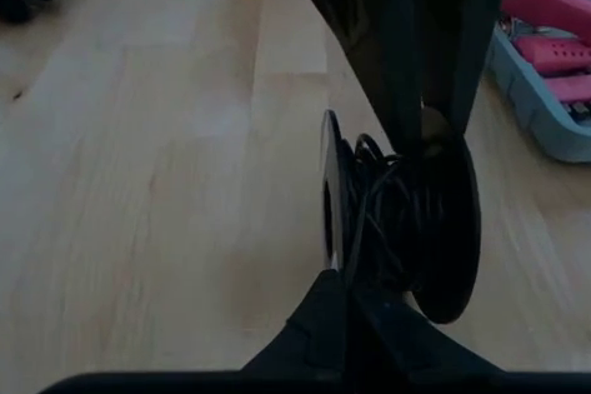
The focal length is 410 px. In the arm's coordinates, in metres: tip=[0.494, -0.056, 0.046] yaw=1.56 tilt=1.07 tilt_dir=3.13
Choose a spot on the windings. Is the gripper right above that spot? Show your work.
Windings: pixel (367, 259)
Going straight down, the gripper lands at: (334, 351)
Gap right in the picture: about 0.007 m
Gap up in the picture: about 0.008 m
Picture right, in the arm's axes = (cos(yaw), sin(yaw)) = (cos(1.56), sin(1.56)) = (0.011, 1.000)
Picture up, in the arm's axes = (-sin(yaw), cos(yaw)) = (-1.000, 0.011)
Move = gap right * picture right + gap up * picture up = 0.007 * (0.011, 1.000) + 0.008 * (-1.000, 0.011) = (-0.008, 0.007) m
Goal = tip + move = (0.494, -0.056) + (-0.008, 0.007) = (0.486, -0.049) m
Length of the move = sqrt((-0.008)^2 + 0.007^2) = 0.011 m
Lined up (within 0.02 m)? 0.011 < 0.02, so yes
